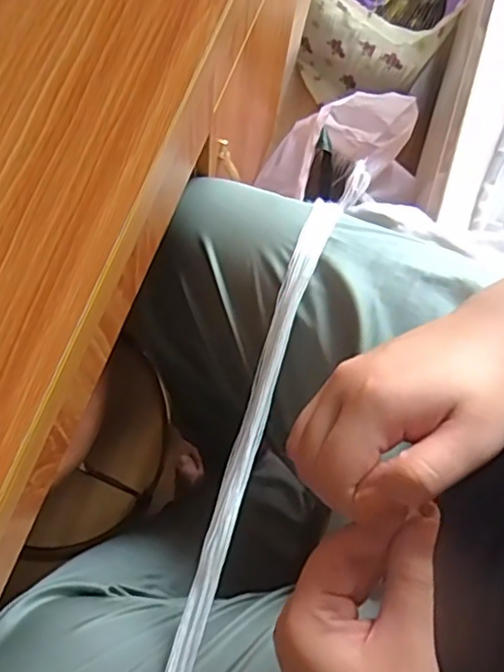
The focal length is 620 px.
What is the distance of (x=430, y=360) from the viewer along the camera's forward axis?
11.57 inches

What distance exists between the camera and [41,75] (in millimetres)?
268

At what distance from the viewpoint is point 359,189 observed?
80.9 centimetres

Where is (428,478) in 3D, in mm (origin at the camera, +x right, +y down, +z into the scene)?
(70, 57, 264)

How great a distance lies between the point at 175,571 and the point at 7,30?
0.432 m

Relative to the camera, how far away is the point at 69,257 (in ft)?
0.806

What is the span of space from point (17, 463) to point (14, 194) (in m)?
0.110

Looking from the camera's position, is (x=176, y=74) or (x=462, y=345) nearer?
(x=176, y=74)

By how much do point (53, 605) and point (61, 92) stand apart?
14.59 inches

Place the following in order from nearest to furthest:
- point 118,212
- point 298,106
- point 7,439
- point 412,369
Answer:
point 7,439 < point 118,212 < point 412,369 < point 298,106

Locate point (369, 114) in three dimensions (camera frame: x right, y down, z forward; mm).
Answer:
(162, -308, 858)

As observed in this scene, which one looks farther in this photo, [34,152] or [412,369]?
[412,369]

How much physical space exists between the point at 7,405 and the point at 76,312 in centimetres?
4.4

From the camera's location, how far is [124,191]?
0.256m

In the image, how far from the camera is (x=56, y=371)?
0.235 metres

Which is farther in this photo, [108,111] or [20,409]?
[108,111]

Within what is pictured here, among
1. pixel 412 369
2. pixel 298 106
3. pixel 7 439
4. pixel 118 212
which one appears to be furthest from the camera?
pixel 298 106

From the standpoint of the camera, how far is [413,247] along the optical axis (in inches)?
19.49

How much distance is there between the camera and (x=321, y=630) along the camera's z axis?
281 millimetres

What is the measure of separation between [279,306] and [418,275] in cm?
10.2

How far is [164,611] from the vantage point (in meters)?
0.462

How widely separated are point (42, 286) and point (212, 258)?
254mm

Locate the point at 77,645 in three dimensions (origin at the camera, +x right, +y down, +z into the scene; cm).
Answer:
(-12.0, 21.0, 43.4)
